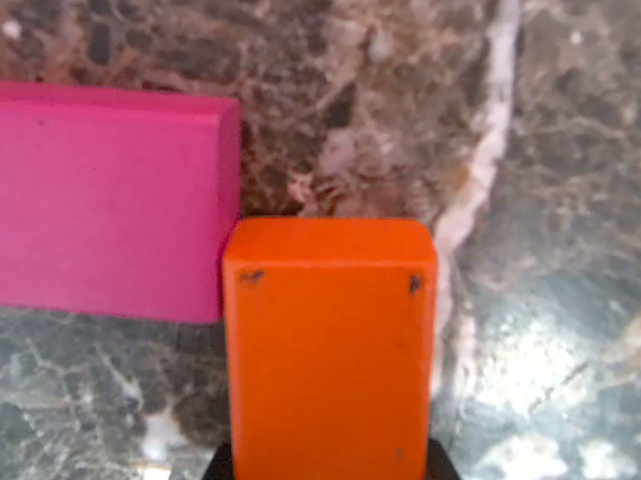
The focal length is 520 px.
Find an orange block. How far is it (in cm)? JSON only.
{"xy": [327, 286], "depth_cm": 7.0}
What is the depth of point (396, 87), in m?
0.078
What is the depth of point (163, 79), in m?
0.079
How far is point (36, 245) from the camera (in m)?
0.071
